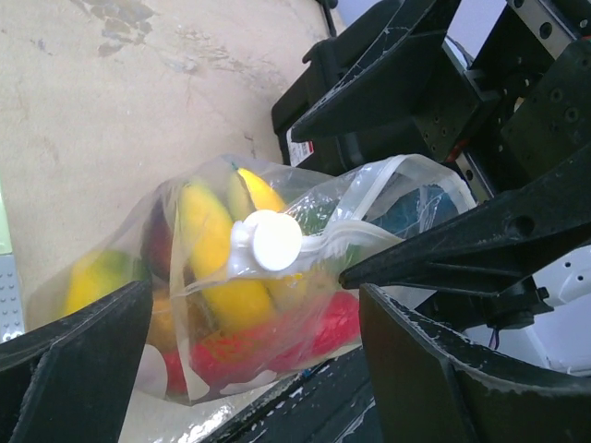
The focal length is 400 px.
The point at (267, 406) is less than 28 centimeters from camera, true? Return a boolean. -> false
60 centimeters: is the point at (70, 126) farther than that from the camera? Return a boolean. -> false
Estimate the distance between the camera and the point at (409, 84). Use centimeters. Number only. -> 22.1
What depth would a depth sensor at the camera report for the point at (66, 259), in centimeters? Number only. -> 29.0
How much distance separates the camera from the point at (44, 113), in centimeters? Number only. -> 32.4
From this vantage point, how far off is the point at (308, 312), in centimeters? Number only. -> 18.6
